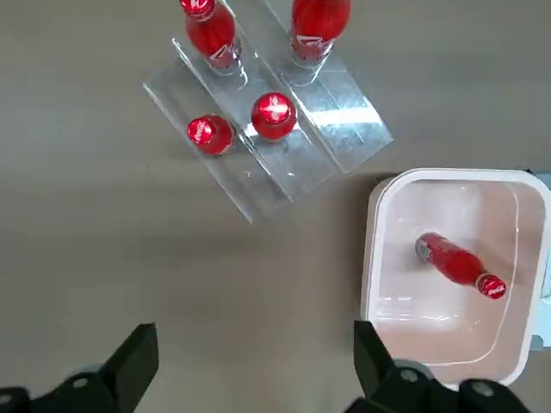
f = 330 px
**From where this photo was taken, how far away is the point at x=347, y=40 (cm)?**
53.0 centimetres

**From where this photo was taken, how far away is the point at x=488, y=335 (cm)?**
54.9 centimetres

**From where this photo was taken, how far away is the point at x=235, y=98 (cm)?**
54.3 centimetres

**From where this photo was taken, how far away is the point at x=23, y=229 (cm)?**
58.7 centimetres

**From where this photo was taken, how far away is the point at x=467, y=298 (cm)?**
60.6 centimetres

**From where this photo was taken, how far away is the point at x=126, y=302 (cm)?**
61.6 centimetres

